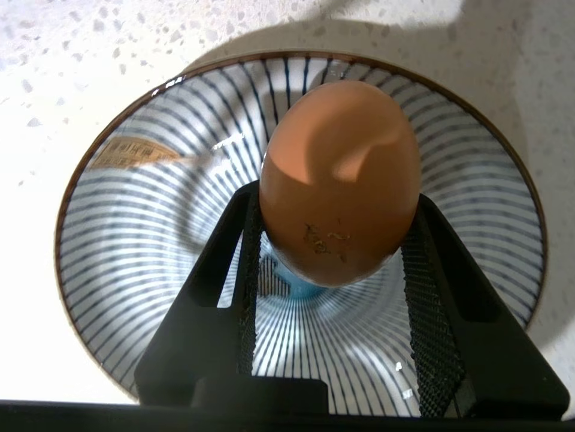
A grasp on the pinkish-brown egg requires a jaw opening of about 43 mm.
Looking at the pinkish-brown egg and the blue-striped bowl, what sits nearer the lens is the pinkish-brown egg.
